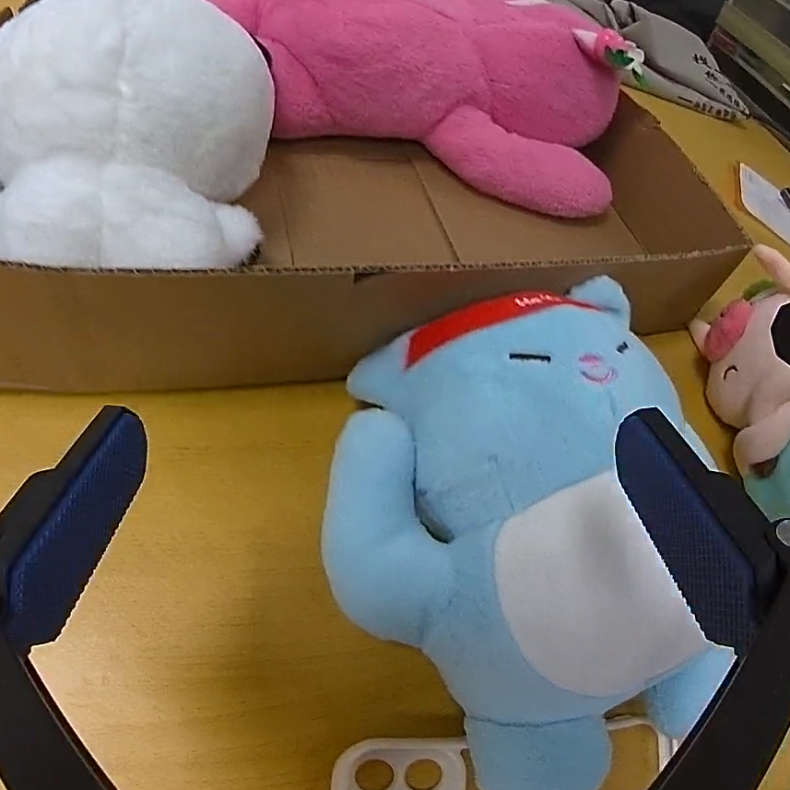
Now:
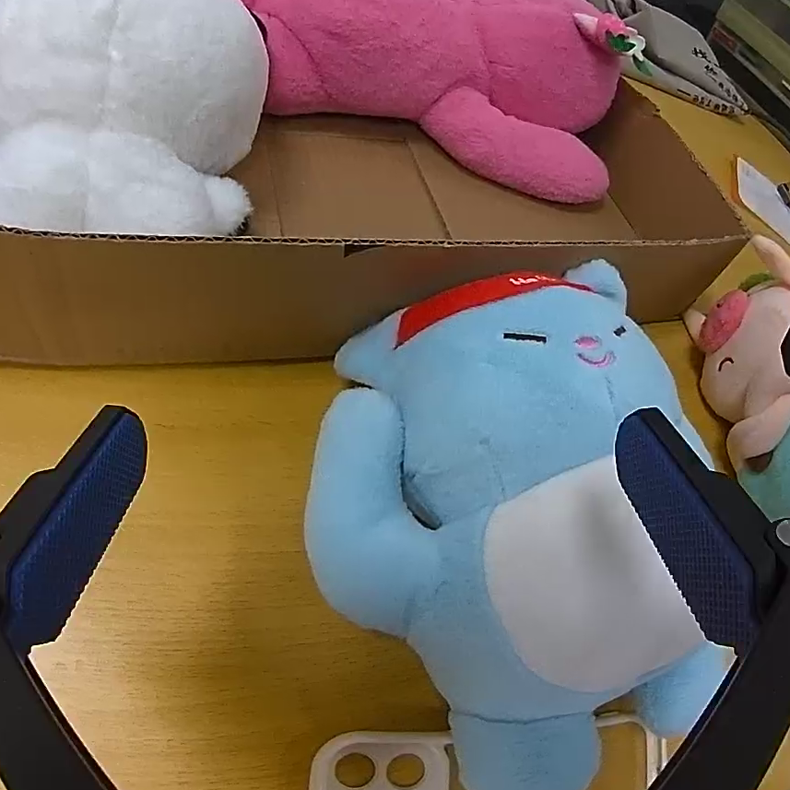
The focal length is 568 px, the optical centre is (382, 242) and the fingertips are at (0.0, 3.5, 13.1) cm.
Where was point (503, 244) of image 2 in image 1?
[508, 265]
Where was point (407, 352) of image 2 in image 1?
[417, 373]
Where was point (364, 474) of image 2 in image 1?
[378, 492]
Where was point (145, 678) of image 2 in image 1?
[169, 692]
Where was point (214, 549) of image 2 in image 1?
[232, 567]
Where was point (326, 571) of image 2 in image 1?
[343, 586]
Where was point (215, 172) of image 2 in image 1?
[225, 200]
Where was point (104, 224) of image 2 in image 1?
[120, 257]
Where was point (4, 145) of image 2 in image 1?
[18, 179]
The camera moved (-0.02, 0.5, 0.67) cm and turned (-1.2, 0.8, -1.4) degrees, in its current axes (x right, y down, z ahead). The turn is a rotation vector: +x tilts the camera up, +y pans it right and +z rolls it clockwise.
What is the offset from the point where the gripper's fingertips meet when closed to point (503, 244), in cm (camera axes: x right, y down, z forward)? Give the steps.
Match in image 1: (508, 265)
Lens distortion: small
Without the rotation = (508, 265) rotated by (1.2, -0.8, 1.4) degrees = (499, 256)
Shift in y = 256 − 244 = 12 px
Pixels from centre = 256 − 242 = 14 px
Depth = (focal length × move down − pixels from centre × move ahead) ÷ shift = (568 × 0.5 − 14 × 0.67) ÷ 12 = (284 − 9.38) ÷ 12 = 274.62 ÷ 12 = 22.9 cm
Right of the camera = (x − centre x) × depth ÷ focal length = (503 − 382) × 22.9 ÷ 568 = 4.9 cm
Down from the camera = (y − centre y) × depth ÷ focal length = (244 − 242) × 22.9 ÷ 568 = 0.1 cm
From the fingertips = (right, down, depth) − fingertips = (4.9, 0.1, 22.9) − (0.0, 3.5, 13.1) = (4.9, -3.4, 9.8) cm
Between the fingers? no
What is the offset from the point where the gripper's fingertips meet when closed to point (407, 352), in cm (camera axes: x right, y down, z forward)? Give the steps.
Match in image 1: (417, 373)
Lens distortion: small
Without the rotation = (417, 373) rotated by (1.2, -0.8, 1.4) degrees = (406, 361)
Shift in y = 361 − 352 = 9 px, too small to triangulate
Depth ≈ 20.2 cm
Right of the camera = (x − centre x) × depth ÷ focal length = (407 − 382) × 20.2 ÷ 568 = 0.9 cm
Down from the camera = (y − centre y) × depth ÷ focal length = (352 − 242) × 20.2 ÷ 568 = 3.9 cm
From the fingertips = (right, down, depth) − fingertips = (0.9, 3.9, 20.2) − (0.0, 3.5, 13.1) = (0.9, 0.4, 7.1) cm
Between the fingers? no
